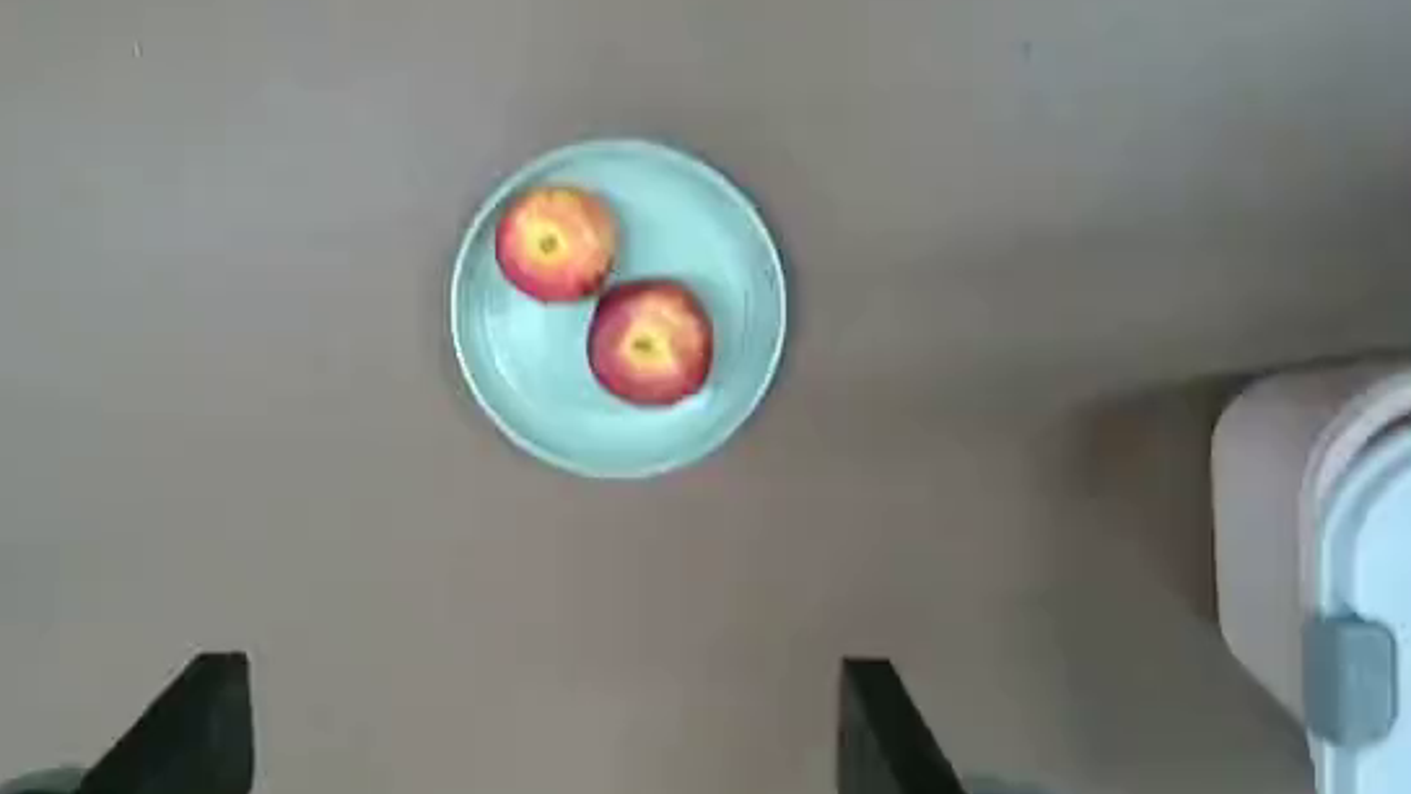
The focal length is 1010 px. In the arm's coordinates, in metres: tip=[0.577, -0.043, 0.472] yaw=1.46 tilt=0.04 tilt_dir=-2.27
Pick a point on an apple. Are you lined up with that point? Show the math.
Apple: pixel (647, 333)
Spot straight below the gripper: (623, 360)
Offset right in the image ~ 0.012 m
Offset up in the image ~ 0.015 m
Image right, in the arm's axes = (cos(yaw), sin(yaw)) = (cos(1.46), sin(1.46)) = (0.111, 0.994)
Image up, in the arm's axes = (-sin(yaw), cos(yaw)) = (-0.994, 0.111)
Move = offset right * image right + offset up * image up = 0.012 * (0.111, 0.994) + 0.015 * (-0.994, 0.111) = (-0.014, 0.014) m
Target = tip + move = (0.577, -0.043) + (-0.014, 0.014) = (0.563, -0.029) m
Length of the move = sqrt((-0.014)**2 + 0.014**2) = 0.01980 m
Lined up (within 0.02 m)? 0.01980 < 0.02, so yes
